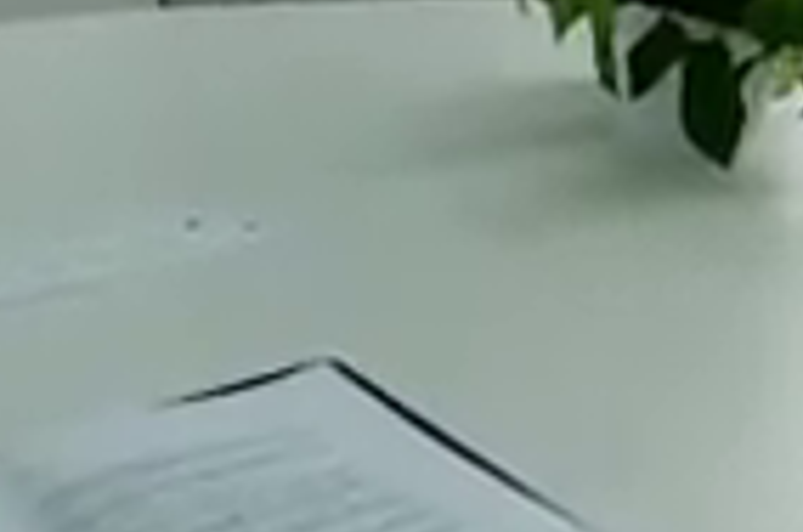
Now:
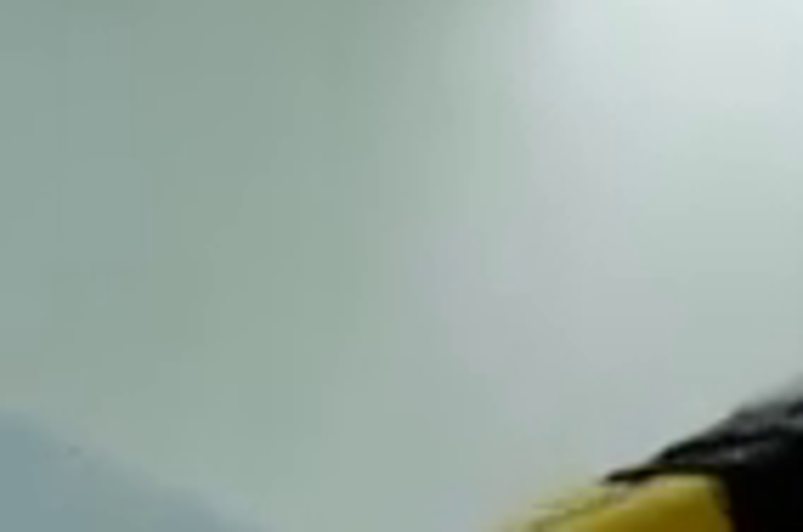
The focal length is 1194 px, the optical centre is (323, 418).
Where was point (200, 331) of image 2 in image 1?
[623, 453]
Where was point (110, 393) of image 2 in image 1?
[579, 469]
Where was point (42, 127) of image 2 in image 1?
[539, 342]
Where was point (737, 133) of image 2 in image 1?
out of view
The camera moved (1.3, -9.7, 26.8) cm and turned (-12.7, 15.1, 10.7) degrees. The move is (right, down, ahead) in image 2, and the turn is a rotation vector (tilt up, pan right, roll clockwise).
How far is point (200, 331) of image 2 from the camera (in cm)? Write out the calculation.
Same point in image 1: (623, 453)
Lens distortion: small
With the camera's turn undone = (623, 453) rotated by (12.7, -15.1, -10.7) degrees = (282, 161)
Parallax in y = 161 - 331 = -170 px
Pixels from centre = 161 - 418 = -257 px
Depth = (focal length · move down - pixels from centre · move ahead) / parallax = (1194 · (-9.7) - (-257) · 26.8) / (-170) = (-11581.8 - (-6887.6)) / (-170) = -4694.2 / (-170) = 27.6 cm
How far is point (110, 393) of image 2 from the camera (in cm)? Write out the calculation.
Same point in image 1: (579, 469)
Lens distortion: small
With the camera's turn undone = (579, 469) rotated by (12.7, -15.1, -10.7) degrees = (243, 185)
Parallax in y = 185 - 393 = -208 px
Pixels from centre = 185 - 418 = -233 px
Depth = (focal length · move down - pixels from centre · move ahead) / parallax = (1194 · (-9.7) - (-233) · 26.8) / (-208) = (-11581.8 - (-6244.4)) / (-208) = -5337.4 / (-208) = 25.7 cm
